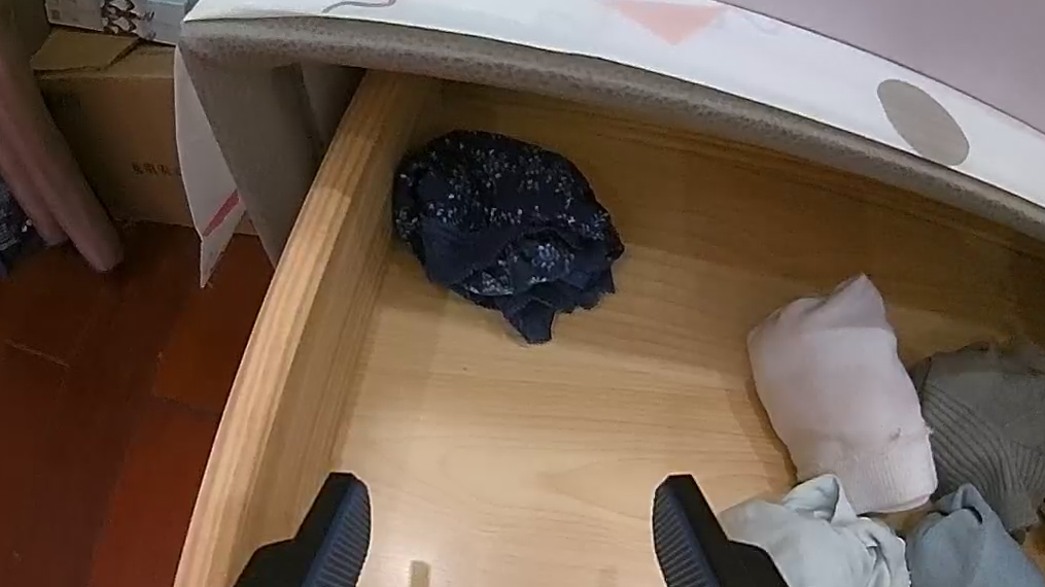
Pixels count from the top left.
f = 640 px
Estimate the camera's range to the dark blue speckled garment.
I'd estimate 25.1 cm.

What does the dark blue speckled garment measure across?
7.5 cm

